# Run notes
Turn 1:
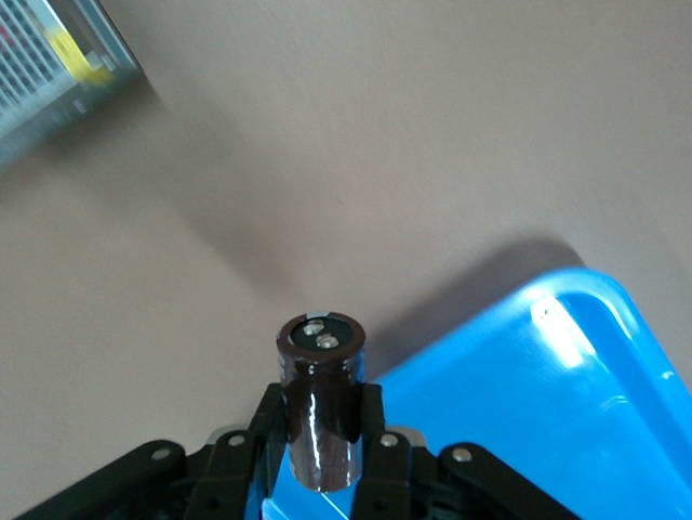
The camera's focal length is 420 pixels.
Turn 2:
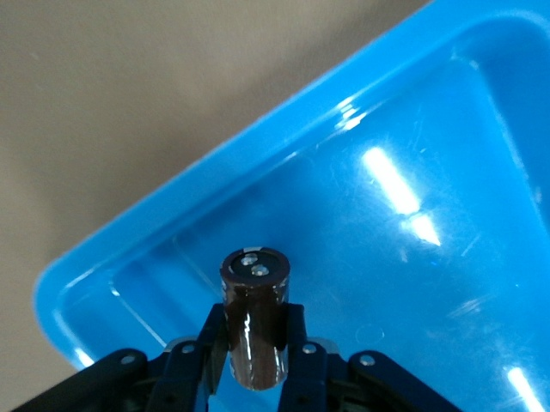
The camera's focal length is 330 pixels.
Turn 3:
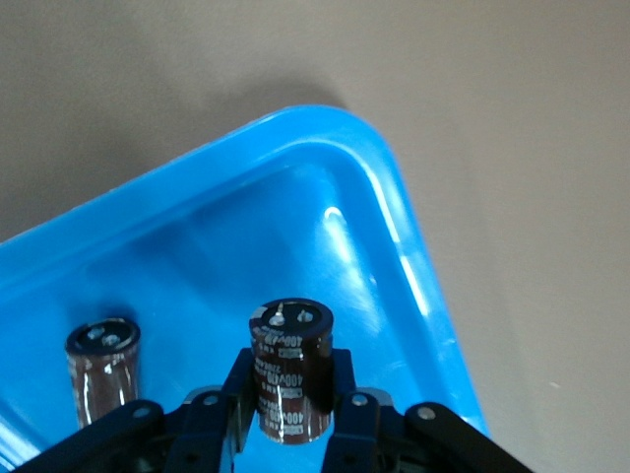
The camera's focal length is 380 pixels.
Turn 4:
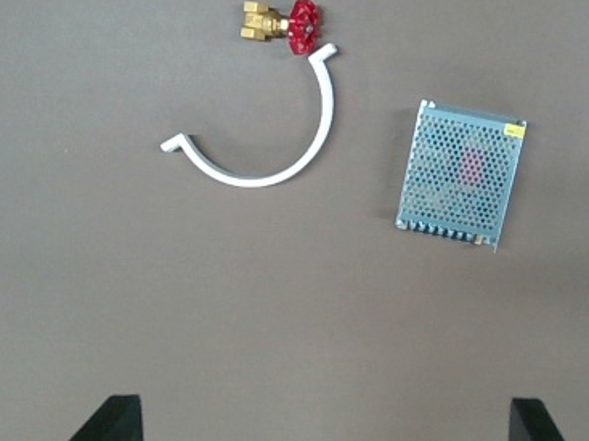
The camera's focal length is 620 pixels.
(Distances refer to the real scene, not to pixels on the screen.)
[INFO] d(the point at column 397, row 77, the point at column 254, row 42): 14.6 cm
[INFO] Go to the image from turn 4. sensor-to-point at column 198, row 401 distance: 70.9 cm
